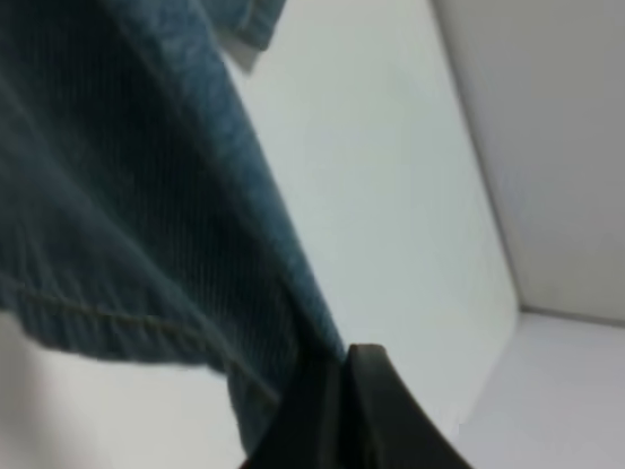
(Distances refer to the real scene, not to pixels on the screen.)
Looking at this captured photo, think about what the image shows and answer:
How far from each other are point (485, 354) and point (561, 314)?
0.098 metres

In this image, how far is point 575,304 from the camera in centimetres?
59.2

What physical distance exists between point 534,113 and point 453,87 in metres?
0.068

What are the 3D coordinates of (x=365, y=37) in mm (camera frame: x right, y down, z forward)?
(31, -116, 407)

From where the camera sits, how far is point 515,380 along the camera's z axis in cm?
55.2

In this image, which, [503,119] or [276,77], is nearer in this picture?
[276,77]

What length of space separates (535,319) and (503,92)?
20.5 cm

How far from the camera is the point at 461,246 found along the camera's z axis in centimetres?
51.4

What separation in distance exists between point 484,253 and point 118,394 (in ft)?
1.088

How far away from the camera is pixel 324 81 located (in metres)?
0.382

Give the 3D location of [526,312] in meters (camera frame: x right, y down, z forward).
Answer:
(0.189, 0.069, 0.613)

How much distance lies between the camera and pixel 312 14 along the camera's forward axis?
0.370 m

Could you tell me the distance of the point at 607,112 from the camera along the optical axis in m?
0.479

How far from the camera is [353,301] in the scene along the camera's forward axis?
0.417 metres

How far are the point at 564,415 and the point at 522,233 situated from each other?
0.488ft

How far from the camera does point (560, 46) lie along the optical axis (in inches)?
18.41

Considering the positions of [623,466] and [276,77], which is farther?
[623,466]

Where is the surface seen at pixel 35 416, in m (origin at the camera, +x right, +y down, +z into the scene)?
(-0.106, 0.070, 0.269)

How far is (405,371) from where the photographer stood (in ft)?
1.539

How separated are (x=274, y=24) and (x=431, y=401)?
0.294 meters
